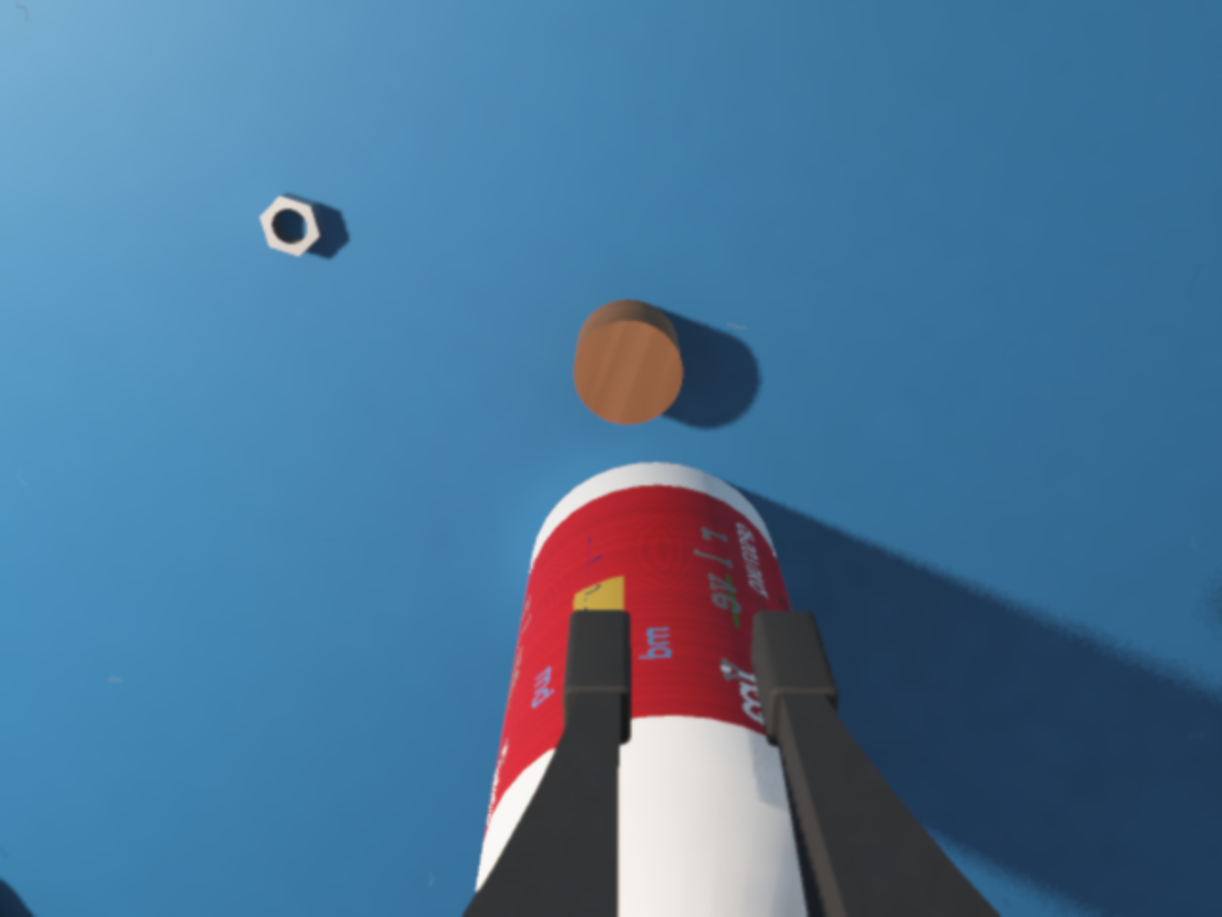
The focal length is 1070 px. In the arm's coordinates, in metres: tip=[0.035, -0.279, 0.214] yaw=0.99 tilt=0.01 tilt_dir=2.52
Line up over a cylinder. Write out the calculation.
Cylinder: pixel (627, 362)
Spot straight below the gripper: (663, 376)
Error right in the image ≈ -0.009 m
Error up in the image ≈ 0.004 m
Image right, in the arm's axes = (cos(yaw), sin(yaw)) = (cos(0.99), sin(0.99)) = (0.549, 0.836)
Image up, in the arm's axes = (-sin(yaw), cos(yaw)) = (-0.836, 0.549)
Move = error right · image right + error up · image up = -0.009 · (0.549, 0.836) + 0.004 · (-0.836, 0.549) = (-0.008, -0.005) m
Goal = tip + move = (0.035, -0.279) + (-0.008, -0.005) = (0.027, -0.284) m
Length of the move = √((-0.008)² + (-0.005)²) = 0.009 m
Lined up already (within 0.02 m)? 0.009 < 0.02, so yes
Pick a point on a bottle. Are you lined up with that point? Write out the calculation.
Bottle: pixel (684, 690)
Spot straight below the gripper: (663, 376)
Error right in the image ≈ 0.002 m
Error up in the image ≈ -0.032 m
Image right, in the arm's axes = (cos(yaw), sin(yaw)) = (cos(0.99), sin(0.99)) = (0.549, 0.836)
Image up, in the arm's axes = (-sin(yaw), cos(yaw)) = (-0.836, 0.549)
Move = error right · image right + error up · image up = 0.002 · (0.549, 0.836) + (-0.032) · (-0.836, 0.549) = (0.028, -0.016) m
Goal = tip + move = (0.035, -0.279) + (0.028, -0.016) = (0.063, -0.295) m
Length of the move = √(0.028² + (-0.016)²) = 0.032 m
Lined up (within 0.02 m)? 0.032 ≥ 0.02, so no
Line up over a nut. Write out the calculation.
Nut: pixel (277, 232)
Spot straight below the gripper: (663, 376)
Error right in the image ≈ -0.095 m
Error up in the image ≈ 0.031 m
Image right, in the arm's axes = (cos(yaw), sin(yaw)) = (cos(0.99), sin(0.99)) = (0.549, 0.836)
Image up, in the arm's axes = (-sin(yaw), cos(yaw)) = (-0.836, 0.549)
Move = error right · image right + error up · image up = -0.095 · (0.549, 0.836) + 0.031 · (-0.836, 0.549) = (-0.078, -0.062) m
Goal = tip + move = (0.035, -0.279) + (-0.078, -0.062) = (-0.043, -0.341) m
Length of the move = √((-0.078)² + (-0.062)²) = 0.100 m
Lined up already (within 0.02 m)? 0.100 ≥ 0.02, so no
